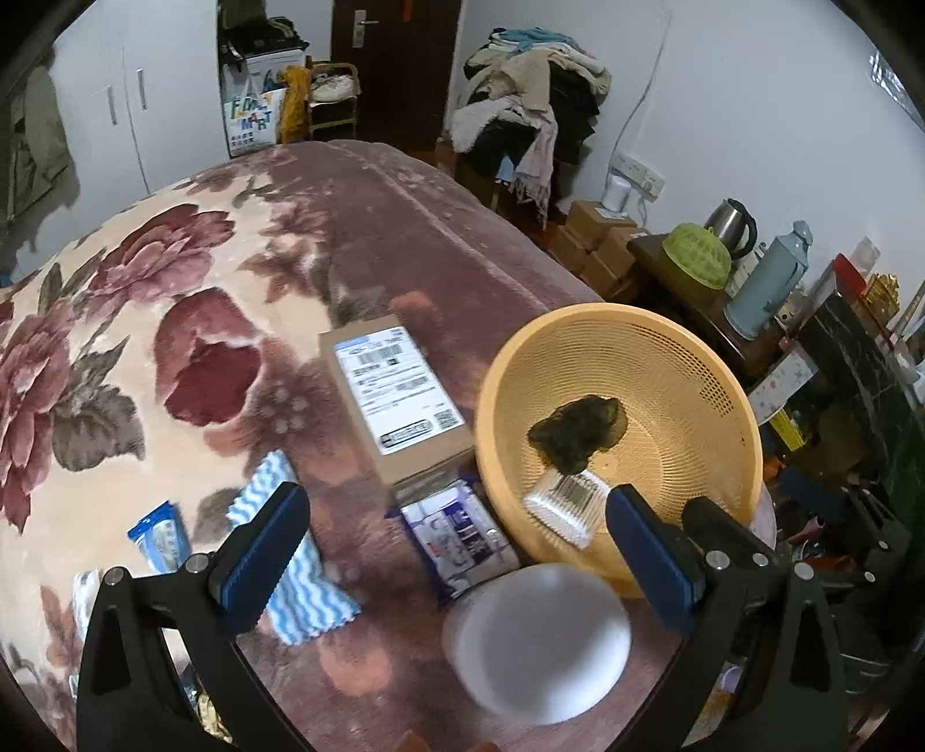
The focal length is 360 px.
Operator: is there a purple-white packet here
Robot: yes
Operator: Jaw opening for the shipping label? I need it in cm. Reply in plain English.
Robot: 7.5 centimeters
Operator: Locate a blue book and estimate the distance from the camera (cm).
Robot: I don't see any blue book in this image.
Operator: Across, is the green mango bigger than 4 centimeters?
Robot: No green mango in view, so I can't say.
